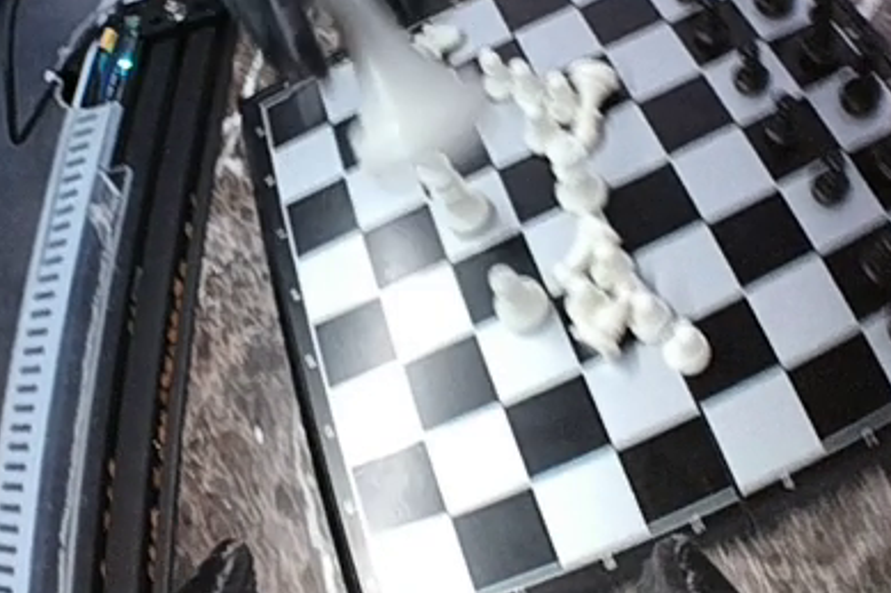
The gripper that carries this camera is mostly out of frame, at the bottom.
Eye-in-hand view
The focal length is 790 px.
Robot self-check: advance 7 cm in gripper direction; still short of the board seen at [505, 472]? yep
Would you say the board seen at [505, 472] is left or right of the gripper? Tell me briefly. My answer: right.
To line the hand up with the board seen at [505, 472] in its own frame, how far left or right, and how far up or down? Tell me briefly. Go 1.8 cm right and 11.9 cm down.
